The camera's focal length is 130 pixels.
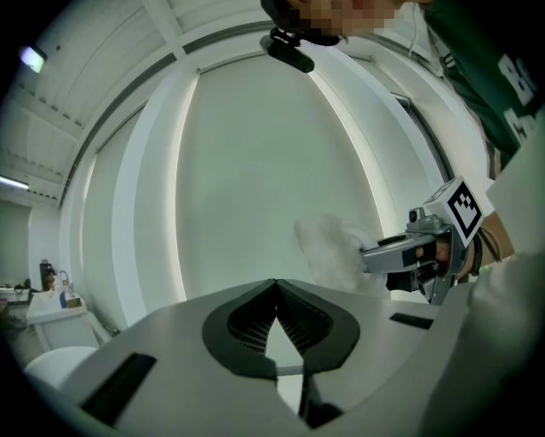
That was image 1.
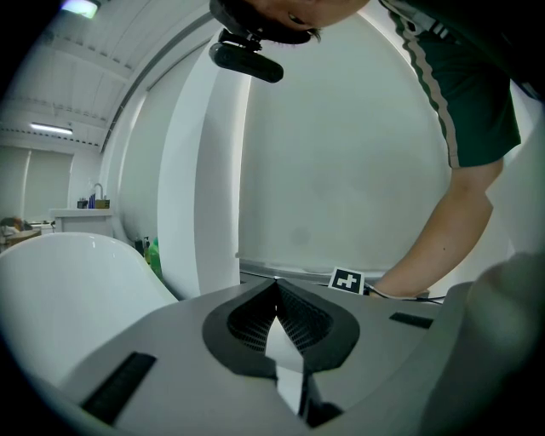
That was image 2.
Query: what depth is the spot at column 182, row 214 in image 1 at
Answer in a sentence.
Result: The range from the camera to the spot at column 182, row 214 in image 1 is 46.2 cm.
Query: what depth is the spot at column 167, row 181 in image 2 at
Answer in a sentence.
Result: The z-distance from the camera to the spot at column 167, row 181 in image 2 is 32.4 cm.
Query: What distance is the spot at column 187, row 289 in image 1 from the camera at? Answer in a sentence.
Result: From where the picture was taken, the spot at column 187, row 289 in image 1 is about 41.8 cm away.
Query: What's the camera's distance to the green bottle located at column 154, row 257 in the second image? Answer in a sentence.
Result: Along the camera's viewing axis, the green bottle located at column 154, row 257 in the second image is 44.5 cm out.
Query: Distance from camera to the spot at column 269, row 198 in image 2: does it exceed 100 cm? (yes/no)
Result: no
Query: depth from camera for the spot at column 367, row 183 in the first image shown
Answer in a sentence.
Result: Seen from the camera, the spot at column 367, row 183 in the first image shown lies at a depth of 38.7 cm.
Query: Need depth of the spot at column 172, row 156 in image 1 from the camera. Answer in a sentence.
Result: The range from the camera to the spot at column 172, row 156 in image 1 is 48.6 cm.
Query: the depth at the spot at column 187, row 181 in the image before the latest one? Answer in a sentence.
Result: The estimated depth of the spot at column 187, row 181 in the image before the latest one from the camera is 48.3 cm.
